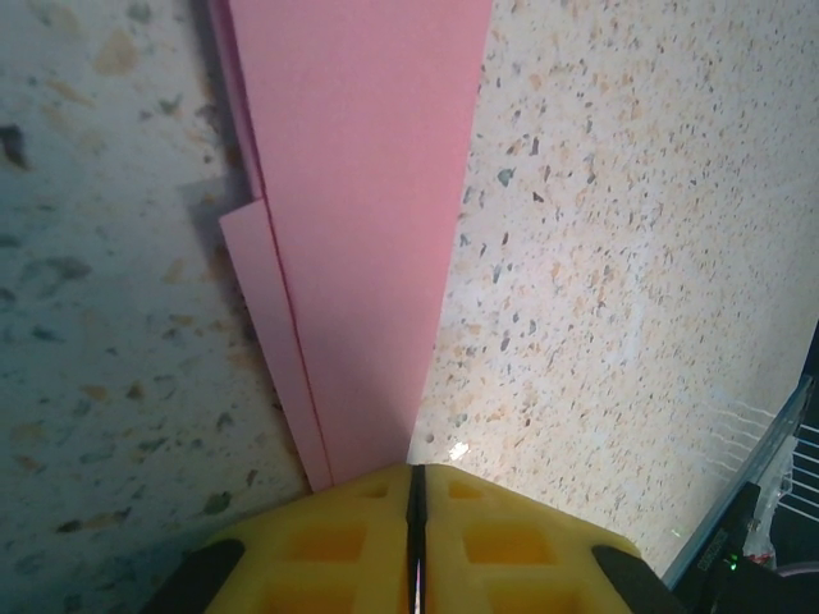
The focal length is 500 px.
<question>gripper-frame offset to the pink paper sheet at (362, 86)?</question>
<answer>Left 0.7 centimeters, up 6.9 centimeters, forward 0.3 centimeters.</answer>
